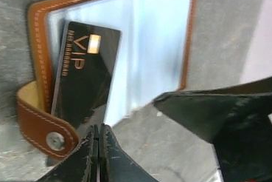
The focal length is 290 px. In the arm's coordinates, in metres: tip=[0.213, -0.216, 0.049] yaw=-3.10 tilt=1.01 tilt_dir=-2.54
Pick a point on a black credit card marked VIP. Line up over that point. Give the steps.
Black credit card marked VIP: pixel (83, 76)
Going straight down, the gripper lands at: (58, 119)
Offset right in the image ~ 0.022 m
Offset up in the image ~ 0.020 m
Image right, in the arm's axes = (cos(yaw), sin(yaw)) = (cos(-3.10), sin(-3.10)) = (-0.999, -0.042)
Image up, in the arm's axes = (-sin(yaw), cos(yaw)) = (0.042, -0.999)
Move = offset right * image right + offset up * image up = 0.022 * (-0.999, -0.042) + 0.020 * (0.042, -0.999) = (-0.021, -0.021) m
New position = tip + move = (0.213, -0.216) + (-0.021, -0.021) = (0.192, -0.237) m
Length of the move = sqrt((-0.021)**2 + (-0.021)**2) = 0.030 m
Lined up before moving (within 0.02 m)? 0.030 >= 0.02, so no
